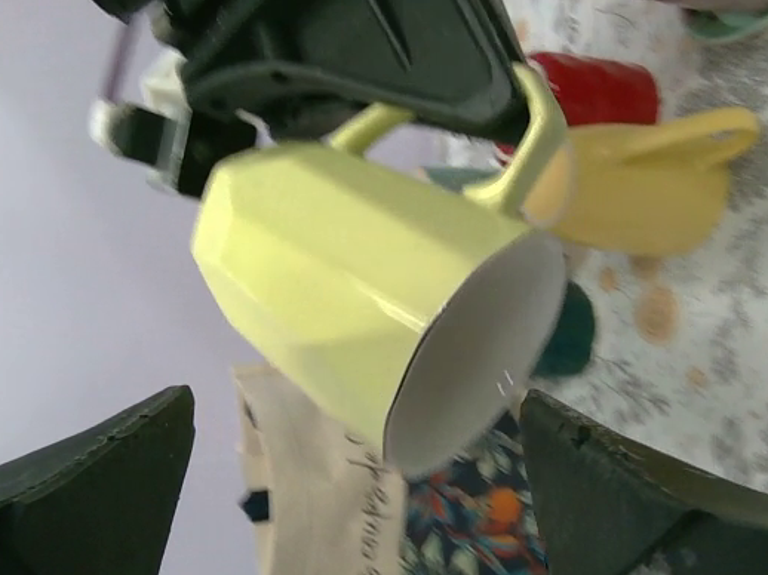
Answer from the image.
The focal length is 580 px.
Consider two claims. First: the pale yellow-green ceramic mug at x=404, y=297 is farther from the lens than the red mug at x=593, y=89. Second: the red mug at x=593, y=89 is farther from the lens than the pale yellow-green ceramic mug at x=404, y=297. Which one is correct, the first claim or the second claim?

the second claim

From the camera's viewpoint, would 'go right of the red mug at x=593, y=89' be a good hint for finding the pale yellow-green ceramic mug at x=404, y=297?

no

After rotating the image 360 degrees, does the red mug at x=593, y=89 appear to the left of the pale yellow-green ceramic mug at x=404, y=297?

no

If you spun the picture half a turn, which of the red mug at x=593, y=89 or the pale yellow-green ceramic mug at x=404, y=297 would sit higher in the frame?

the pale yellow-green ceramic mug

